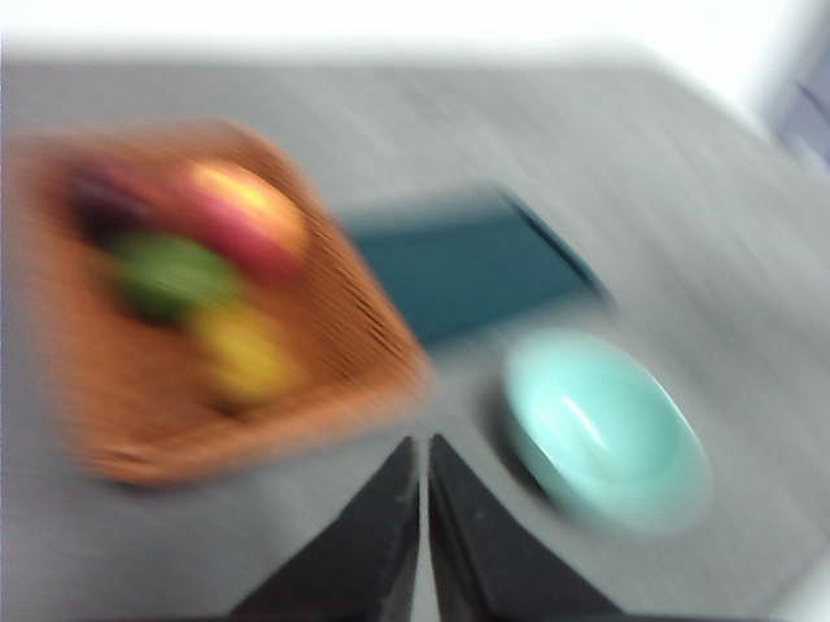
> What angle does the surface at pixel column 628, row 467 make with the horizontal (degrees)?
Approx. 48 degrees
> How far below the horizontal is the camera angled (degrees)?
Approx. 43 degrees
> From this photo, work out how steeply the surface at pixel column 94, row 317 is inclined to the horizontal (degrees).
Approx. 68 degrees
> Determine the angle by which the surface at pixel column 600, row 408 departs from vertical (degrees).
Approx. 34 degrees
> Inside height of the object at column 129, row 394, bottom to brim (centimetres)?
Approx. 6.1 cm
